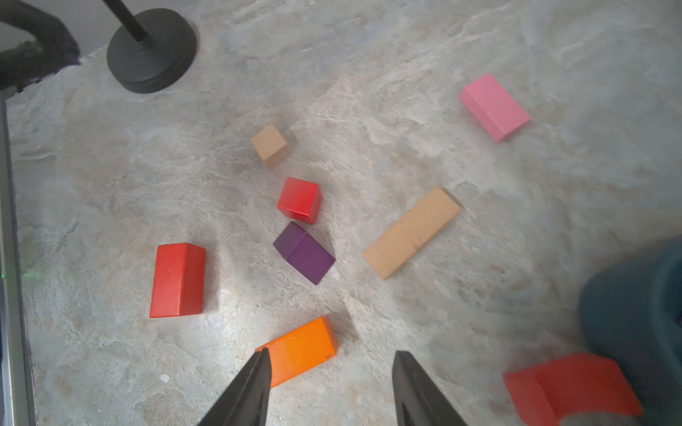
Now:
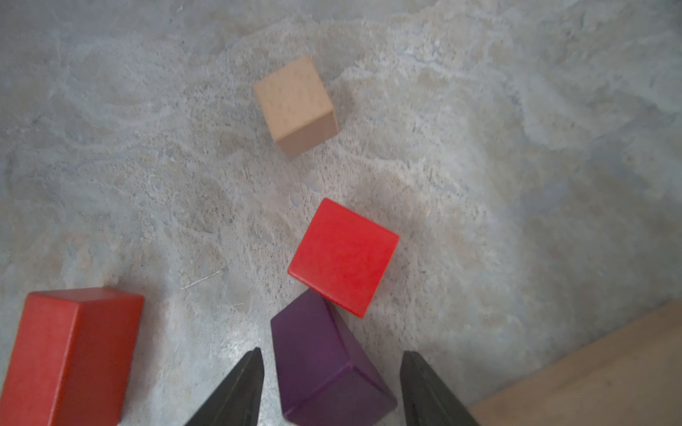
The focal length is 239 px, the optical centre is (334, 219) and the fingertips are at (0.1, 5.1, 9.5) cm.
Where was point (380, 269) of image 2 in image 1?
[313, 197]
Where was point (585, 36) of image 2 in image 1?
[388, 98]
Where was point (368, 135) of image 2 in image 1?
[305, 153]
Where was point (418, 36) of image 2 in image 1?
[321, 107]
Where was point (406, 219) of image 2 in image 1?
[327, 185]
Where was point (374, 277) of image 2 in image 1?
[311, 200]
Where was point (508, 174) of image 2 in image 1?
[366, 158]
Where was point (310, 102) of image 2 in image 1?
[277, 142]
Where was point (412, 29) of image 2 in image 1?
[318, 104]
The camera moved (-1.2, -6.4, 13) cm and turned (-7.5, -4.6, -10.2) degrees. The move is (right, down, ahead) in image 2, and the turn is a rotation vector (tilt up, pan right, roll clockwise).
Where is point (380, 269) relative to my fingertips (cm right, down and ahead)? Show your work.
In image 1: (313, 197)
Lens distortion: small
Corrected for the turn = (313, 197) rotated by (7.5, 4.6, 10.2) degrees = (339, 163)
Disparity in y = 163 - 269 = -106 px
Pixels from centre = 163 - 219 = -56 px
Depth = (focal length · move down - pixels from centre · move ahead) / disparity = (239 · (-6.4) - (-56) · 13) / (-106) = (-1529.6 - (-728)) / (-106) = -801.6 / (-106) = 7.6 cm
Right of the camera = (x - centre x) · depth / focal length = (380 - 334) · 7.6 / 239 = 1.5 cm
Down from the camera = (y - centre y) · depth / focal length = (269 - 219) · 7.6 / 239 = 1.6 cm
Offset = (right, down, depth) - fingertips = (1.5, 1.6, 7.6) - (0.1, 5.1, 9.5) = (1.4, -3.5, -1.9) cm
Would the fingertips close on that exact spot? no
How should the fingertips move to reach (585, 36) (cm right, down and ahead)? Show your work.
In image 1: (388, 98)
Lens distortion: small
Corrected for the turn = (388, 98) rotated by (7.5, 4.6, 10.2) degrees = (440, 67)
Disparity in x = 440 - 585 = -145 px
Pixels from centre = 440 - 334 = 106 px
Depth = (focal length · move right - pixels from centre · move ahead) / disparity = (239 · (-1.2) - 106 · 13) / (-145) = (-286.8 - 1378) / (-145) = -1664.8 / (-145) = 11.5 cm
Right of the camera ≈ 12.1 cm
Down from the camera ≈ -8.2 cm
Offset = (right, down, depth) - fingertips = (12.1, -8.2, 11.5) - (0.1, 5.1, 9.5) = (12.0, -13.3, 2.0) cm
Would the fingertips close on that exact spot? no
